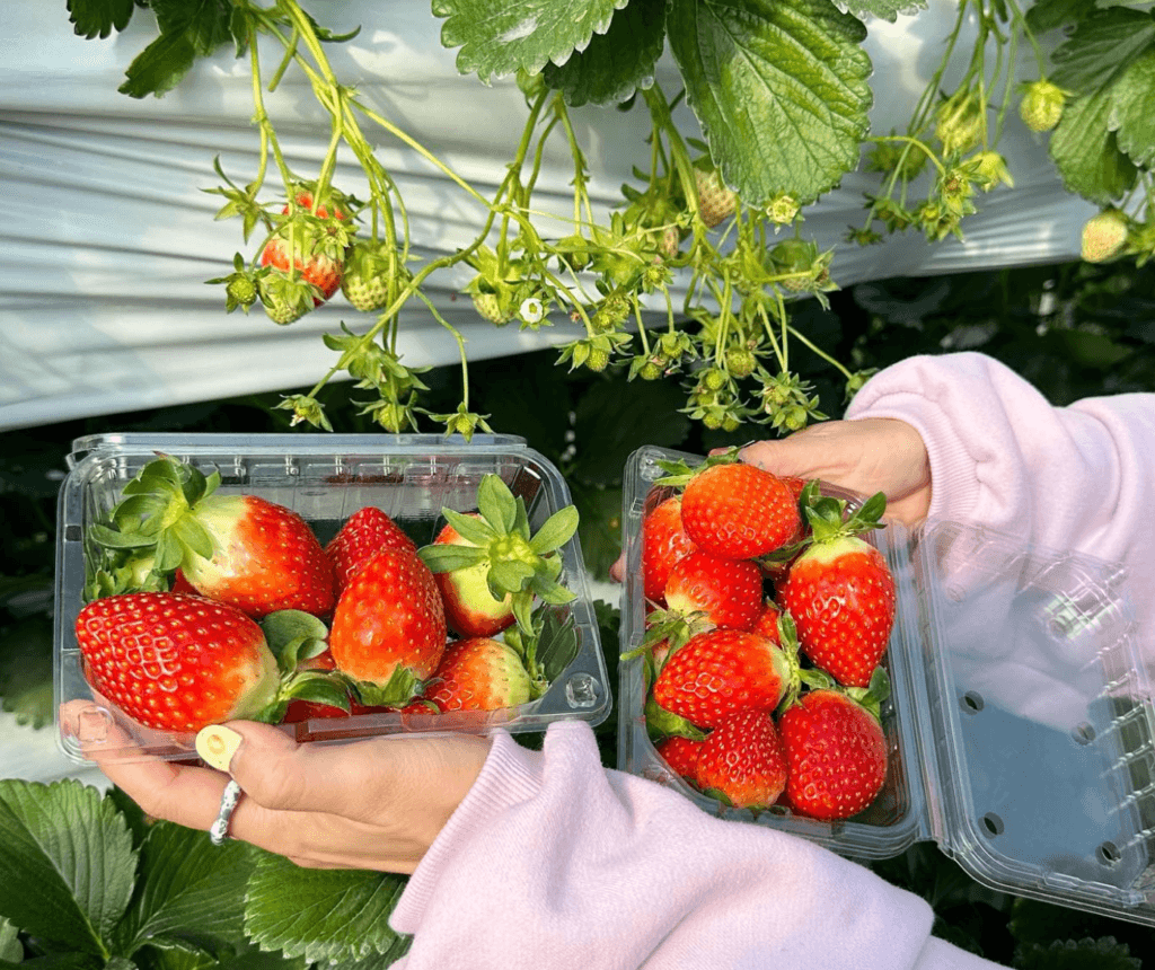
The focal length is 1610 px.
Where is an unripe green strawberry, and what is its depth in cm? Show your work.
Position in the image: (370, 276)
Edges: (366, 311), (373, 244)
Size in the image = √((373 − 366)² + (311 − 244)²) = 67 px
True size ≈ 2.2 cm
Distance = focal length × true size / size in the image = 1610 × 2.2 / 67 = 52.9 cm
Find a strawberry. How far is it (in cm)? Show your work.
Position in the image: (221, 541)
Edges: (122, 500), (334, 590)
Size in the image = √((334 − 122)² + (590 − 500)²) = 230 px
True size ≈ 7.3 cm
Distance = focal length × true size / size in the image = 1610 × 7.3 / 230 = 51.1 cm
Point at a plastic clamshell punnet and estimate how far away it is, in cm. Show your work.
Position in the image: (327, 506)
Edges: (59, 535), (581, 567)
Size in the image = √((581 − 59)² + (567 − 535)²) = 523 px
True size ≈ 18.5 cm
Distance = focal length × true size / size in the image = 1610 × 18.5 / 523 = 57.0 cm
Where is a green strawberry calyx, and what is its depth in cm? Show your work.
Position in the image: (509, 548)
Edges: (441, 510), (574, 593)
Size in the image = √((574 − 441)² + (593 − 510)²) = 157 px
True size ≈ 5.1 cm
Distance = focal length × true size / size in the image = 1610 × 5.1 / 157 = 52.3 cm
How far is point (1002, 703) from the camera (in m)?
0.609
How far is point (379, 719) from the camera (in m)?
0.499
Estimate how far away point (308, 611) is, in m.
0.525
